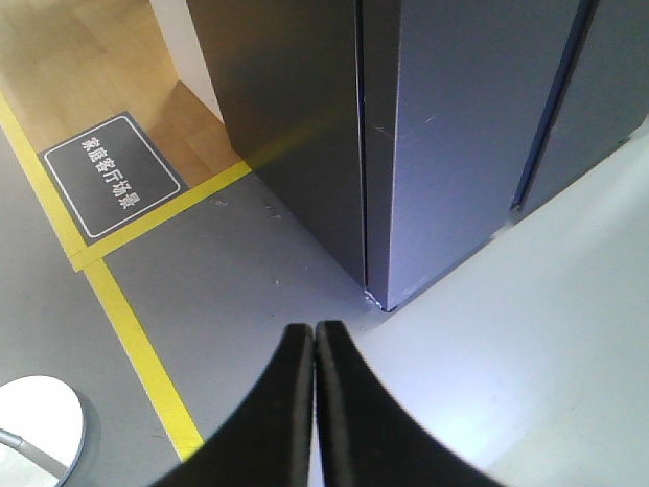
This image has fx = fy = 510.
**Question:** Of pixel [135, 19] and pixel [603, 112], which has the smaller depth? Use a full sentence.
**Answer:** Comparing how far pixel [135, 19] and pixel [603, 112] are from the camera, the nearer is pixel [603, 112].

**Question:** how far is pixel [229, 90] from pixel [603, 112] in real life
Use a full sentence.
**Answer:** Pixel [603, 112] and pixel [229, 90] sit about 82.7 centimeters from each other.

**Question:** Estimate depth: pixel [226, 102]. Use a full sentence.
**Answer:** The range from the camera to pixel [226, 102] is 126.8 centimeters.

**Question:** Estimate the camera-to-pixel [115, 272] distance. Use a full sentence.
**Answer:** Along the camera's viewing axis, pixel [115, 272] is 129.9 centimeters out.

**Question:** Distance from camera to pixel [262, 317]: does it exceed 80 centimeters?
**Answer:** yep

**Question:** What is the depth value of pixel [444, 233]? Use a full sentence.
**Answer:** Pixel [444, 233] lies at roughly 103.9 centimeters from the camera.

